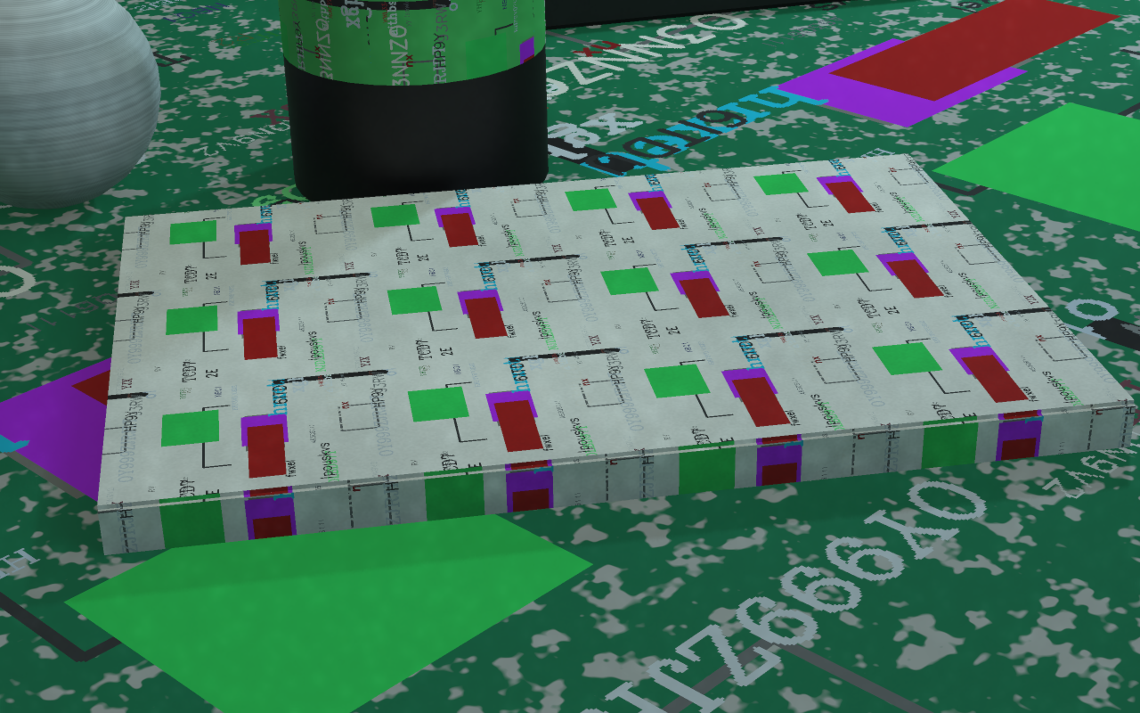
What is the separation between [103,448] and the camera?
39.7 centimetres

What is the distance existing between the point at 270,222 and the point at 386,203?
3.2 cm

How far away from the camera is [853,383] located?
1.368 ft

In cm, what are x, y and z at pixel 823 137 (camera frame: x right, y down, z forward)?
(7.9, -6.8, 58.3)

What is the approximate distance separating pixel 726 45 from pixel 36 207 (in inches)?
10.06

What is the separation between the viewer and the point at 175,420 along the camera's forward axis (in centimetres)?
40.8

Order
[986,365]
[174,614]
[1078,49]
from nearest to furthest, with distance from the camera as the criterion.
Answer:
[174,614] → [986,365] → [1078,49]

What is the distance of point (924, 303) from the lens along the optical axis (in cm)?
45.2

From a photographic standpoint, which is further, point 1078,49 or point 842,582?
point 1078,49

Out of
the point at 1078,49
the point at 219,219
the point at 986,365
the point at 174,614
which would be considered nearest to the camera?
the point at 174,614

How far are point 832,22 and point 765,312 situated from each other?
0.267 metres

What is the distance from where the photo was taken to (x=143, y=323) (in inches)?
17.72

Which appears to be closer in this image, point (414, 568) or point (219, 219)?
point (414, 568)

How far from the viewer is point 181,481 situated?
0.385 metres

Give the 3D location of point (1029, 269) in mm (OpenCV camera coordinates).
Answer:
(121, -23, 495)

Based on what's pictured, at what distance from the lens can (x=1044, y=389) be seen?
1.355 ft

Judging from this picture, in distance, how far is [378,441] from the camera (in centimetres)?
39.8

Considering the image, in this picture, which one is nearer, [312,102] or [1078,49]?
[312,102]

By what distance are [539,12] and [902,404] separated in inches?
7.17

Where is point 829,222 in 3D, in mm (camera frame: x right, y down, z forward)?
(68, -35, 497)

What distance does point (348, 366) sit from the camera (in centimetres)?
42.8

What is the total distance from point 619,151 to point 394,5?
101 millimetres

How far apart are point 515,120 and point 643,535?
182mm
